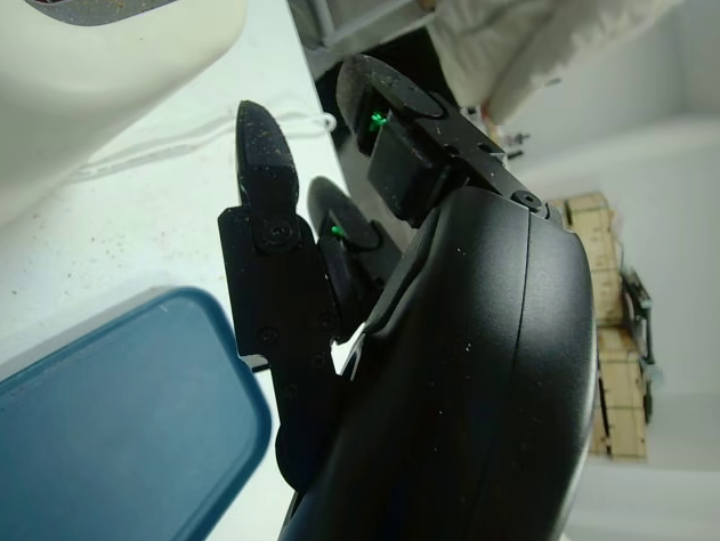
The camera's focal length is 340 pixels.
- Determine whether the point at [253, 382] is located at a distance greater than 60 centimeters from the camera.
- nope
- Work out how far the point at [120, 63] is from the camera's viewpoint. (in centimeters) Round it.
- 9 centimeters
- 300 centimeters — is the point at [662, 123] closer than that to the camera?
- yep
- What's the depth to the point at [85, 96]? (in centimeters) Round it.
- 8 centimeters
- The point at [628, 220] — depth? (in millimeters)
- 2230 millimeters
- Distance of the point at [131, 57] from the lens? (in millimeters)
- 89 millimeters
